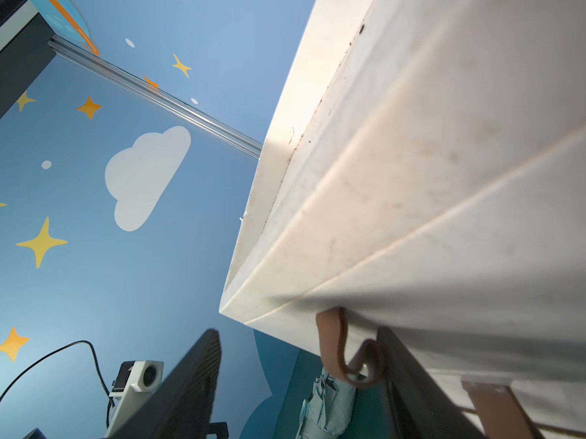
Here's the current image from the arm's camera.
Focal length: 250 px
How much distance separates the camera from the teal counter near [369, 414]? From the lens, the teal counter near [369, 414] is about 0.353 m away.
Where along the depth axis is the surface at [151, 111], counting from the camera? From the viewpoint of this photo, the surface at [151, 111] is 0.691 m away.
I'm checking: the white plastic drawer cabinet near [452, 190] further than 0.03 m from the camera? yes
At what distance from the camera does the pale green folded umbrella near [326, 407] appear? In camera coordinates, the pale green folded umbrella near [326, 407] has a depth of 0.370 m.
